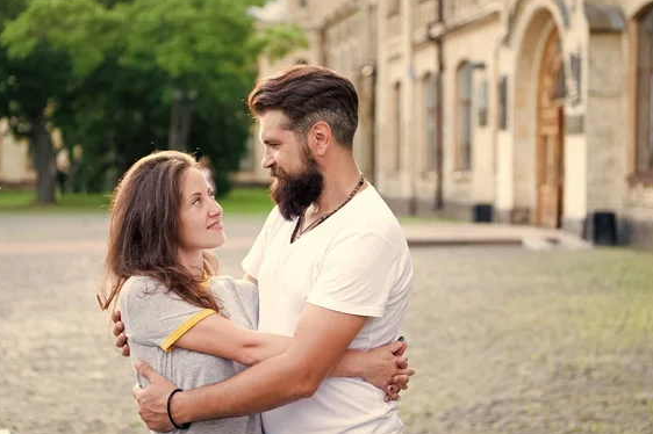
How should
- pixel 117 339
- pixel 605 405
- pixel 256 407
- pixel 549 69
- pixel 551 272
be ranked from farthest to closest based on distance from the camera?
1. pixel 549 69
2. pixel 551 272
3. pixel 605 405
4. pixel 117 339
5. pixel 256 407

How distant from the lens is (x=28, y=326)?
11.0 metres

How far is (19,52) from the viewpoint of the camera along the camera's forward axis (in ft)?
137

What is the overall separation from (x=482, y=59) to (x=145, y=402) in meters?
27.6

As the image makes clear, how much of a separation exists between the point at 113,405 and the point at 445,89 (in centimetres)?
2670

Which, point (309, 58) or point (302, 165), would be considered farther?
point (309, 58)

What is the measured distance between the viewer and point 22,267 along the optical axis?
17890 mm

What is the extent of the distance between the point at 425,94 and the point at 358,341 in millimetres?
32618

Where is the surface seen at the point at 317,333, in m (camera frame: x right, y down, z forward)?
(-0.02, 0.27, 2.90)

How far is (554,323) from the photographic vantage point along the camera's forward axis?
10906mm

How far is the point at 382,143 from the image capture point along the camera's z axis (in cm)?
3866

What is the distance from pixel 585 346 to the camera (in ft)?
31.2

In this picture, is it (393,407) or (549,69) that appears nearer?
(393,407)

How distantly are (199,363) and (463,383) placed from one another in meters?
5.04

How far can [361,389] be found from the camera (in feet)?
10.1

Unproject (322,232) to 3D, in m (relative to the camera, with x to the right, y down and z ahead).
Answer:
(-0.01, 0.04, 3.03)

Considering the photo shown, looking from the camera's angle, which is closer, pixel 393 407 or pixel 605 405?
pixel 393 407

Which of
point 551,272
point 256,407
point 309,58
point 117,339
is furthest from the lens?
point 309,58

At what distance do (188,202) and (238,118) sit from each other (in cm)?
5409

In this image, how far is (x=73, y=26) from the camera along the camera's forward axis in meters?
41.7

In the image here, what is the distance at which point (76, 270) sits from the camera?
1724cm

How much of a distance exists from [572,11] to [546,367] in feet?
50.8

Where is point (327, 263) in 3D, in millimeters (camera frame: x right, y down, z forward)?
(1, 112, 2939)
